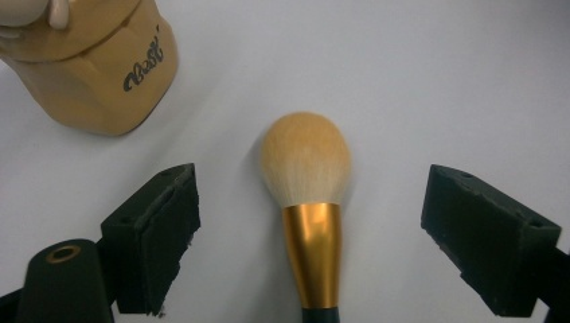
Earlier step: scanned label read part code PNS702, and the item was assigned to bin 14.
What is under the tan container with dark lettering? A pale, plain surface
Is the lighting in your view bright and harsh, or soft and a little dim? Soft and a little dim
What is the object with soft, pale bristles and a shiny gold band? It is a makeup brush.
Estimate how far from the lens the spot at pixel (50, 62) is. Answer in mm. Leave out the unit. 122
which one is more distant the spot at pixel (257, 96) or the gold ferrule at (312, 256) spot at pixel (257, 96)
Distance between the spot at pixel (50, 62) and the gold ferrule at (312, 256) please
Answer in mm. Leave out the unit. 140
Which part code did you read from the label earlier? PNS702
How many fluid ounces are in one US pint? 16 fluid ounces
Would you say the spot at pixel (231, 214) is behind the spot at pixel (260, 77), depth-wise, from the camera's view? No
